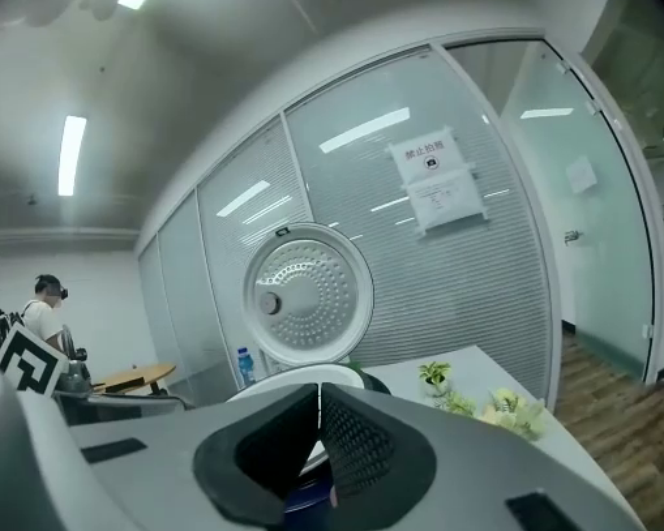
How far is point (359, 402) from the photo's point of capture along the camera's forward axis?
7.8 centimetres

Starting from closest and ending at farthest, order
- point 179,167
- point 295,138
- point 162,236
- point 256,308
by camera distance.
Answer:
1. point 256,308
2. point 295,138
3. point 179,167
4. point 162,236

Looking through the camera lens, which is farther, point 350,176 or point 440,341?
point 350,176

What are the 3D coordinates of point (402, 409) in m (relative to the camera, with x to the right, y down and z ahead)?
(0.031, 0.061, 0.070)

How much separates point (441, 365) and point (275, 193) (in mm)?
1258

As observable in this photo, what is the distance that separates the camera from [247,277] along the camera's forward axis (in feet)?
1.26

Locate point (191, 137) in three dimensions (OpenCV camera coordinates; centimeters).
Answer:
(-149.7, -144.3, 168.0)

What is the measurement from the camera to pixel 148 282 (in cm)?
223.1

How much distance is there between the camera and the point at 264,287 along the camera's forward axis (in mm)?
381

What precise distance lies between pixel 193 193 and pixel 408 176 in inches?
74.86

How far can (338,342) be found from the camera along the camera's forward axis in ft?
1.08

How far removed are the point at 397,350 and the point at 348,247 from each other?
827mm

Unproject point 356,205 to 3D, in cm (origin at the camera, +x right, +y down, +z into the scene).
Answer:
(13.1, -31.7, 102.9)

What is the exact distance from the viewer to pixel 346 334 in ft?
1.07

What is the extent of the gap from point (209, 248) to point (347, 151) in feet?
4.38

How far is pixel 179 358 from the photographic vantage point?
1889 millimetres

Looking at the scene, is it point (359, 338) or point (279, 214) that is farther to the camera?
point (279, 214)

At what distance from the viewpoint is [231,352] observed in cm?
144.6

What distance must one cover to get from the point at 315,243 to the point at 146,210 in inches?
130.20

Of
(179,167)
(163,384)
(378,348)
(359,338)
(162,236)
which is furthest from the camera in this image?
(163,384)

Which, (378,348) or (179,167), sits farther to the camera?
(179,167)

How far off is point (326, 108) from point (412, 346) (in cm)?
147.2

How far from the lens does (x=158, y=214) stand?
199.2cm
